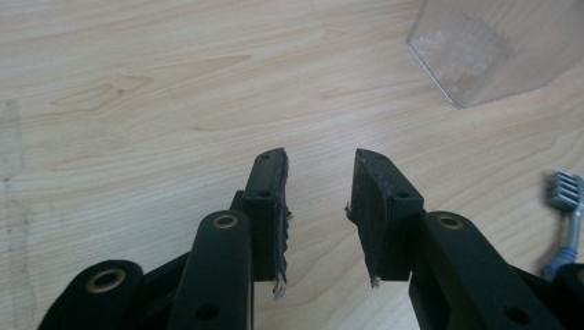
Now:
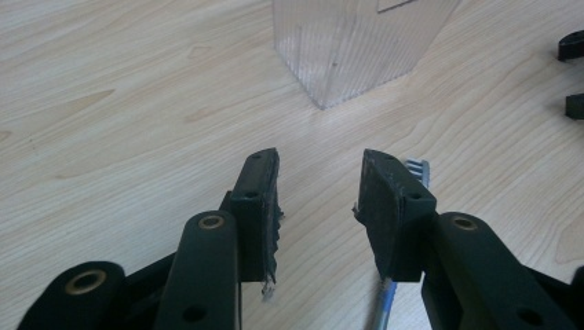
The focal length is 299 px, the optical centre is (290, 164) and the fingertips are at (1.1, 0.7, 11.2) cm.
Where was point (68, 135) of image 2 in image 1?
[206, 90]
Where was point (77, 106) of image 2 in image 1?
[215, 65]
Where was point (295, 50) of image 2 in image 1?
[434, 49]
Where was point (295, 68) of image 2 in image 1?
[431, 65]
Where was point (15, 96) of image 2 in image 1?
[157, 47]
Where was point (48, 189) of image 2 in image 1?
[187, 138]
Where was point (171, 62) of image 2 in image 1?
[306, 39]
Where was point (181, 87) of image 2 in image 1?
[316, 64]
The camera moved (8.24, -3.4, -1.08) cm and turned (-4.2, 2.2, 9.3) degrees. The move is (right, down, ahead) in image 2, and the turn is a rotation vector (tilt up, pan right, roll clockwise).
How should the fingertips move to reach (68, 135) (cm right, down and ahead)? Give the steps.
Match in image 1: (206, 90)
Lens distortion: small
With the camera's turn undone = (206, 90) rotated by (4.2, -2.2, -9.3) degrees = (179, 81)
Shift in x = 179 - 68 = 111 px
Pixels from centre = 179 - 290 = -111 px
Depth = (focal length × move right - pixels from centre × move ahead) / shift = (299 × 8.24 - (-111) × (-1.08)) / 111 = (2463.76 - 119.88) / 111 = 2343.88 / 111 = 21.1 cm
Right of the camera ≈ -15.9 cm
Down from the camera ≈ -2.1 cm
From the fingertips = (right, down, depth) - fingertips = (-15.9, -2.1, 21.1) - (1.1, 0.7, 11.2) = (-17.0, -2.8, 9.9) cm
Would closing now pinch that exact spot? no
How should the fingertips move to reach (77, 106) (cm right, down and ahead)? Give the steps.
Match in image 1: (215, 65)
Lens distortion: small
With the camera's turn undone = (215, 65) rotated by (4.2, -2.2, -9.3) degrees = (183, 54)
Shift in x = 183 - 77 = 106 px
Pixels from centre = 183 - 290 = -107 px
Depth = (focal length × move right - pixels from centre × move ahead) / shift = (299 × 8.24 - (-107) × (-1.08)) / 106 = (2463.76 - 115.56) / 106 = 2348.2 / 106 = 22.2 cm
Right of the camera ≈ -16.0 cm
Down from the camera ≈ -4.3 cm
From the fingertips = (right, down, depth) - fingertips = (-16.0, -4.3, 22.2) - (1.1, 0.7, 11.2) = (-17.1, -5.0, 11.0) cm
Would closing now pinch that exact spot? no
